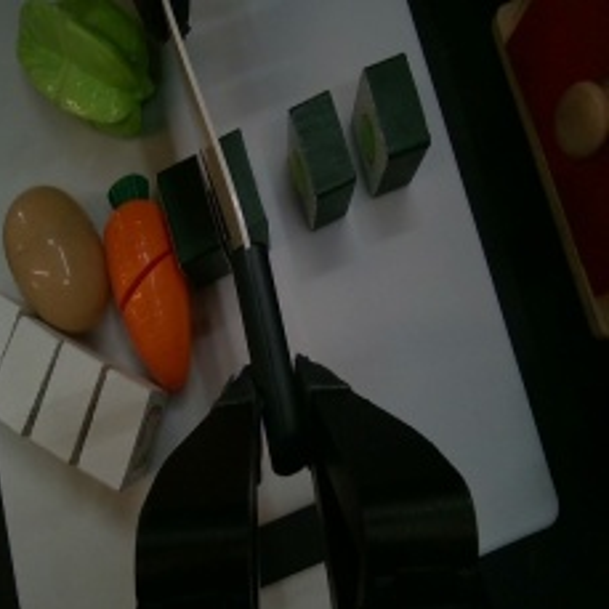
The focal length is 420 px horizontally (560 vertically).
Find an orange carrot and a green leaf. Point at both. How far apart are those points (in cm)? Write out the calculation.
Orange carrot: at (147, 288), depth ≈ 21.4 cm
Green leaf: at (89, 54), depth ≈ 22.0 cm
Gap in the image plane ≈ 10.0 cm
Depth gap = 22.0 - 21.4 = 0.6 cm
Straight-line distance = √(gap in the image plane² + depth gap²) = √(10.0² + 0.6²) = 10.0 cm
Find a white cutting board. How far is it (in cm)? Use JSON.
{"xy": [434, 373], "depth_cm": 23.3}
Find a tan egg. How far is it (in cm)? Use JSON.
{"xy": [51, 240], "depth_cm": 21.1}
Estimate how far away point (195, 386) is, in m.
0.24
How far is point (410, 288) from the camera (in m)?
0.24
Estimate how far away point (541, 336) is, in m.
0.23
